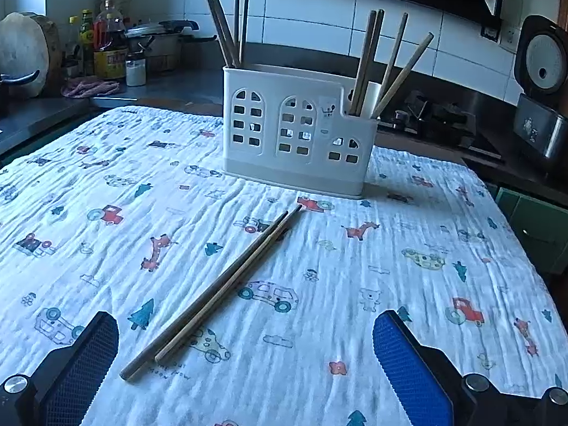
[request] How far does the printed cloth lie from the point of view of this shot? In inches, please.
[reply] 11.4
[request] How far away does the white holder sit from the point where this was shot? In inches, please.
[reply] 15.5
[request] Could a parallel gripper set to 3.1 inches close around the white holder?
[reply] no
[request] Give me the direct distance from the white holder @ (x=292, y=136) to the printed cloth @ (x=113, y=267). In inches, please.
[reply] 10.0
